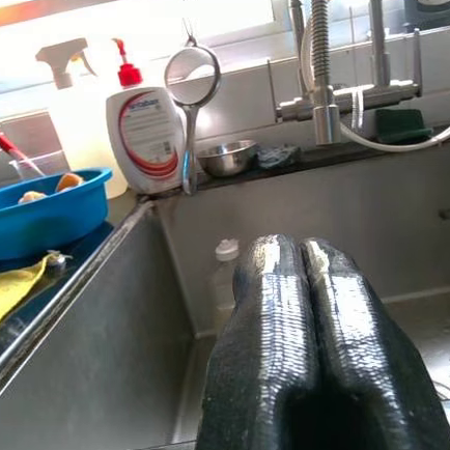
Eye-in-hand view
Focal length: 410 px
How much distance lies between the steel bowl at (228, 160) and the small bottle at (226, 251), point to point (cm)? 12.3cm
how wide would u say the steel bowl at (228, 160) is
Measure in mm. 74mm
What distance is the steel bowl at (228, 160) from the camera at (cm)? 53.7cm
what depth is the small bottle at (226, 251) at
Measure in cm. 50.0cm
